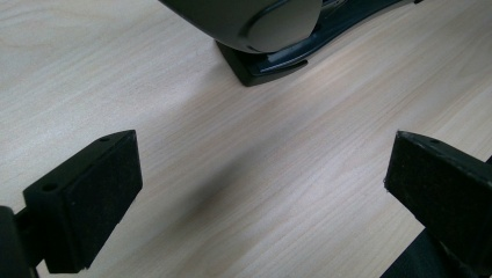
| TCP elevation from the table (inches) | 1.9 |
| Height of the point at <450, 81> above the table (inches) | 0.0 |
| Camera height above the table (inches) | 6.0 |
